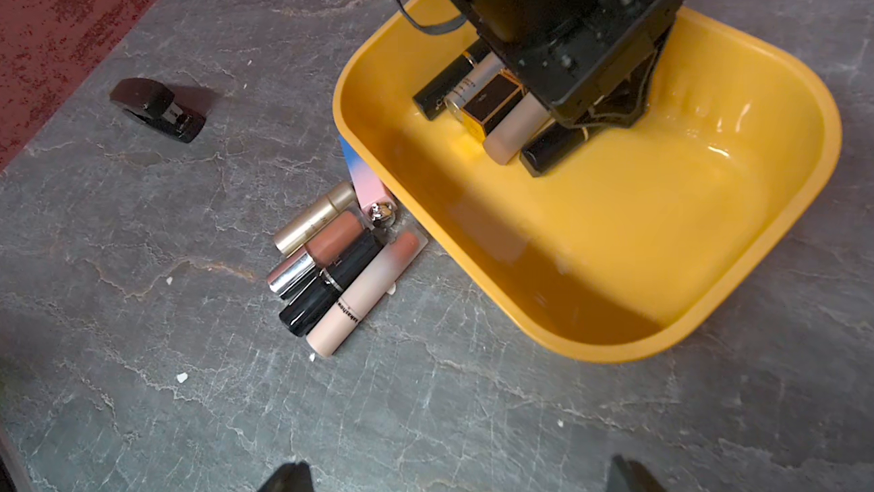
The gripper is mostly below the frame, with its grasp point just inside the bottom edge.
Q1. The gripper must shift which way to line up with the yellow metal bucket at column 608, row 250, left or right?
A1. Right.

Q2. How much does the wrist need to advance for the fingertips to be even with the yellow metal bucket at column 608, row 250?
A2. 0.162 meters.

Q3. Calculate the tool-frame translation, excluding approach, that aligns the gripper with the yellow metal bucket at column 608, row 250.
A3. Right by 0.085 meters; down by 0.035 meters.

